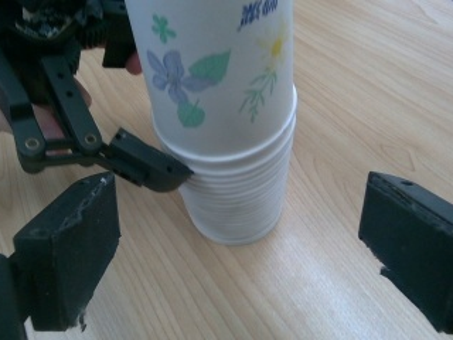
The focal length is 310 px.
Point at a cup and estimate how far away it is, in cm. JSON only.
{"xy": [215, 46], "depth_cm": 9.9}
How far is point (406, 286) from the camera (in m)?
0.076
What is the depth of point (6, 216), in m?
0.262
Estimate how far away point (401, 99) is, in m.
0.273
